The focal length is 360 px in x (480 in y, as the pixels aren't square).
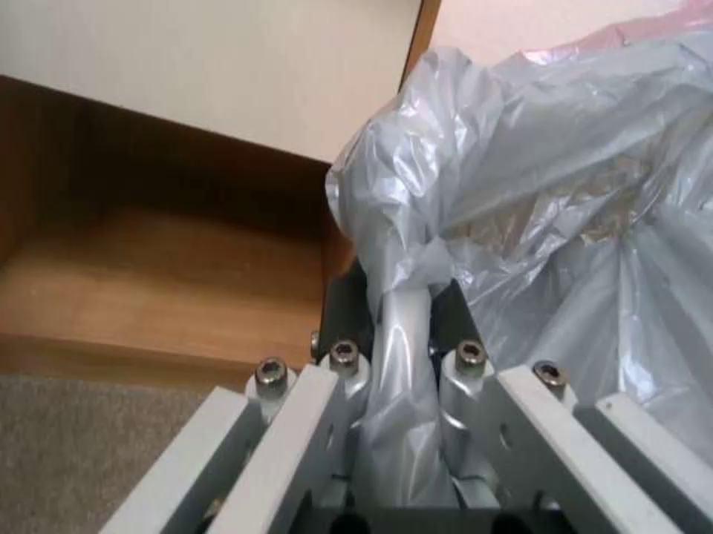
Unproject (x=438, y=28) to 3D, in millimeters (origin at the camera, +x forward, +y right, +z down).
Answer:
(282, 63, -138)

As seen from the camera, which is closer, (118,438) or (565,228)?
(565,228)

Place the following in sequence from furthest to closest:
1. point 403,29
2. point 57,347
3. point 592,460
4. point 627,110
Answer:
point 57,347 > point 403,29 > point 627,110 > point 592,460

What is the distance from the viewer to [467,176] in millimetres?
135

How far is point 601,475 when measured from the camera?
0.207 ft

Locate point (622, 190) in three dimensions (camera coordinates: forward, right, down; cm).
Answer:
(16.6, 12.2, -2.6)

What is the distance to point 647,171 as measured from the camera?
0.532 ft

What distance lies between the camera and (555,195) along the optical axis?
6.23 inches

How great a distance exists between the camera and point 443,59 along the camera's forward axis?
138mm

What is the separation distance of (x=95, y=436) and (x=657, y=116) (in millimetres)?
499

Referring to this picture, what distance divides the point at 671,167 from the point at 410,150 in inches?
5.20

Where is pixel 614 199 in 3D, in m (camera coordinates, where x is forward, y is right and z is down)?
(0.168, 0.120, -0.023)

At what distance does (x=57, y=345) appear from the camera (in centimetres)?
37.8

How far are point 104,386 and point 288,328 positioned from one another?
0.21 m

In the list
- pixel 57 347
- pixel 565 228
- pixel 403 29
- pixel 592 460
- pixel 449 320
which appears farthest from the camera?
pixel 57 347

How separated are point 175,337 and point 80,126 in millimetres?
296

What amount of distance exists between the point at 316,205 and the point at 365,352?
1.793 feet

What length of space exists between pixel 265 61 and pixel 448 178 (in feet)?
0.60

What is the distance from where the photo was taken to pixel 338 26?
25.1 cm

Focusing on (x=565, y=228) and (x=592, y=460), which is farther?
(x=565, y=228)

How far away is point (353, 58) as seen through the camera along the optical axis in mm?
262

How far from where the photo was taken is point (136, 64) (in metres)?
0.25

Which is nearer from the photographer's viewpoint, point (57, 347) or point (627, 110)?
point (627, 110)
